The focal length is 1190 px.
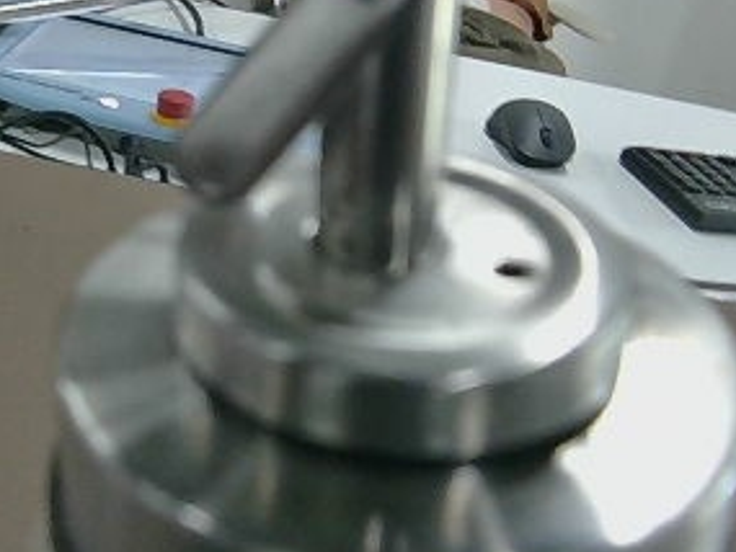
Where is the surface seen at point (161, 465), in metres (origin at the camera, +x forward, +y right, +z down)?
(0.161, -0.028, 0.025)

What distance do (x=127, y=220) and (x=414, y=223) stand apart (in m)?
0.421

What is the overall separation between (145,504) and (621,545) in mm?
61

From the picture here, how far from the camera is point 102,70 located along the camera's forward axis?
0.949m

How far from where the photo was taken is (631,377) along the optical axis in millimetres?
180

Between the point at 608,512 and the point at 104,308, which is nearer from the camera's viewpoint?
the point at 608,512

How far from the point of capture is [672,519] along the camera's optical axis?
16.3 centimetres

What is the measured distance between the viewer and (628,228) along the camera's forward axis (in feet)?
3.238

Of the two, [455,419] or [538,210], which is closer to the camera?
[455,419]

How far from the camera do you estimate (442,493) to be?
15.9 centimetres

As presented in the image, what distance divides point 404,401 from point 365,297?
18 millimetres

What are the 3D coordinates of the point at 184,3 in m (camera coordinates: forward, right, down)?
(1.189, -0.186, -0.277)

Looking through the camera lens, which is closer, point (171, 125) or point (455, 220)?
point (455, 220)

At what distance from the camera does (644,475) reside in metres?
0.166

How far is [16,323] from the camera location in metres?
0.473

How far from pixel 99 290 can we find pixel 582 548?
8.1 centimetres

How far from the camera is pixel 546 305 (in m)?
0.169

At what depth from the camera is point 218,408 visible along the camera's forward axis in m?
0.167

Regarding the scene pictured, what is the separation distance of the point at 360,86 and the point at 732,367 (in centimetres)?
7.2

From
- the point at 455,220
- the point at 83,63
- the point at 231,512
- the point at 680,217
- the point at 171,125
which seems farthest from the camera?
the point at 680,217

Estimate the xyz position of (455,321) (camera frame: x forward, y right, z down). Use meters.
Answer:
(0.164, 0.012, 0.006)

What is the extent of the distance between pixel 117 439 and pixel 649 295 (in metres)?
0.086

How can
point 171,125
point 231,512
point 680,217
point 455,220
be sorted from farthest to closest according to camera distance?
point 680,217 → point 171,125 → point 455,220 → point 231,512
